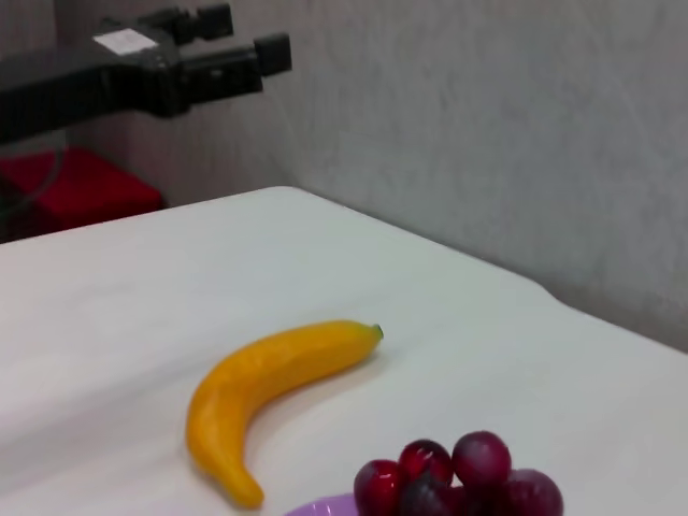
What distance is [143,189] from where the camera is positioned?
123.8cm

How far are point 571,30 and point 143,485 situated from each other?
497 mm

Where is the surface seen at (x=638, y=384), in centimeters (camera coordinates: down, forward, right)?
(9.5, 49.7, 21.7)

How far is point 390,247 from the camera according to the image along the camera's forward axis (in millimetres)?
717

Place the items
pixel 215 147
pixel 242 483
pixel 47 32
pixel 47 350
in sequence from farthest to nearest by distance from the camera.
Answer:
pixel 47 32, pixel 215 147, pixel 47 350, pixel 242 483

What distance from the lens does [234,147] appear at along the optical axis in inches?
39.41

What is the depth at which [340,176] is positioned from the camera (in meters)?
0.84

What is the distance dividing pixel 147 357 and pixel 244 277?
0.512 ft

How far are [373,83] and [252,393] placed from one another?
461 mm

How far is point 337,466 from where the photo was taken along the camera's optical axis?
0.39m

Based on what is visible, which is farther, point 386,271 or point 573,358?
point 386,271

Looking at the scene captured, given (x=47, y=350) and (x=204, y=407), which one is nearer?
(x=204, y=407)

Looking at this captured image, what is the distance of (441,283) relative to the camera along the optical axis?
2.095 feet

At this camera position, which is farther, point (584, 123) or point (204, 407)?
point (584, 123)

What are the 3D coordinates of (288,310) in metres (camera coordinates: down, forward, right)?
(0.044, 0.567, -0.054)

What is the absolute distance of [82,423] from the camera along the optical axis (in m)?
0.41

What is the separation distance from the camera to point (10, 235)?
1136mm

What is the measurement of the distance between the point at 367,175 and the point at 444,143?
130mm

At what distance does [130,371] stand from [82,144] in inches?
43.02

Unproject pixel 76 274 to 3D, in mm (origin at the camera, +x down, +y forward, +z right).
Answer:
(14, 606, -253)

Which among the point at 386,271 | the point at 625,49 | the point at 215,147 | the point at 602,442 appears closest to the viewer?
the point at 602,442

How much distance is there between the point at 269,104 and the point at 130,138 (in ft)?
1.48

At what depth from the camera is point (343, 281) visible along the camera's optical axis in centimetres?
63.1
